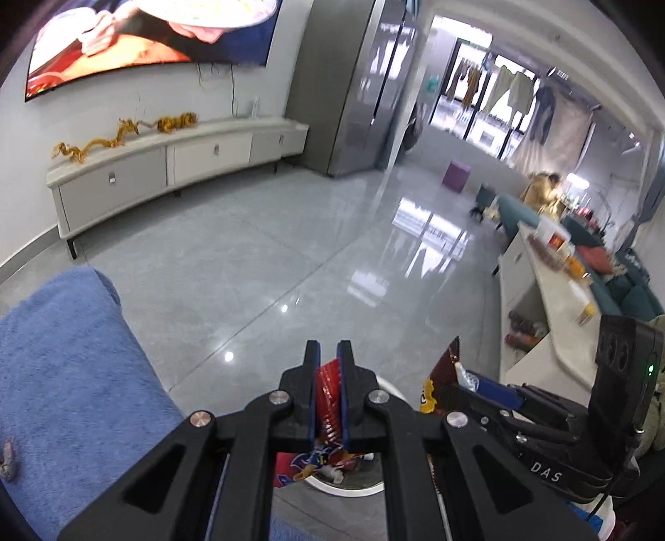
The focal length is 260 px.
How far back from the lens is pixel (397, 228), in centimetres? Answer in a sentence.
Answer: From where the picture was taken, pixel (397, 228) is about 159.6 centimetres away.
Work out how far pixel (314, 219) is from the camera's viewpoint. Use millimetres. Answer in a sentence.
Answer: In this image, the depth of pixel (314, 219) is roughly 1421 millimetres.
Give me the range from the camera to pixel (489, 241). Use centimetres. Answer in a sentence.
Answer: Looking through the camera, pixel (489, 241) is about 198.6 centimetres away.
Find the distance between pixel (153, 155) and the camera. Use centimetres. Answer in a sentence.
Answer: The range from the camera to pixel (153, 155) is 89.2 centimetres.
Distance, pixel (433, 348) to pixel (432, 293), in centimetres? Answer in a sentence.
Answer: distance from pixel (433, 348) to pixel (432, 293) is roughly 34.1 centimetres
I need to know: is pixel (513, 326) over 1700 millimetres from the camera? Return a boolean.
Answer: False
